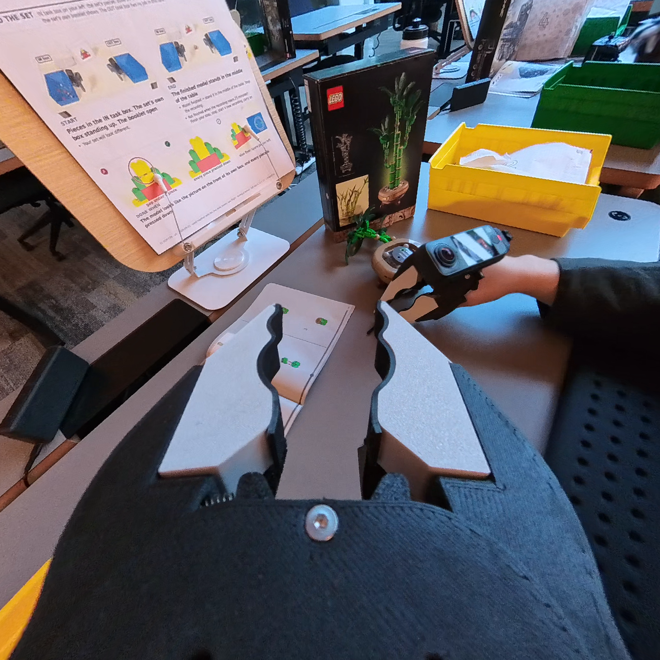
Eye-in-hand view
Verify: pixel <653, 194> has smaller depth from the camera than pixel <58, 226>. Yes
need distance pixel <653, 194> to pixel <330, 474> Around 121.6 centimetres
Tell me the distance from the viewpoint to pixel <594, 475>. Around 28.3 centimetres
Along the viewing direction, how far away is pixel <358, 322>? Around 45.7 centimetres
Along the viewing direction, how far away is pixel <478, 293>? Around 37.0 centimetres
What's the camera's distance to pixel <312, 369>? Around 40.1 centimetres
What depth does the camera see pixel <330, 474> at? Around 32.7 centimetres
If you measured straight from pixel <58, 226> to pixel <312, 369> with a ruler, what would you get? Around 249.5 centimetres
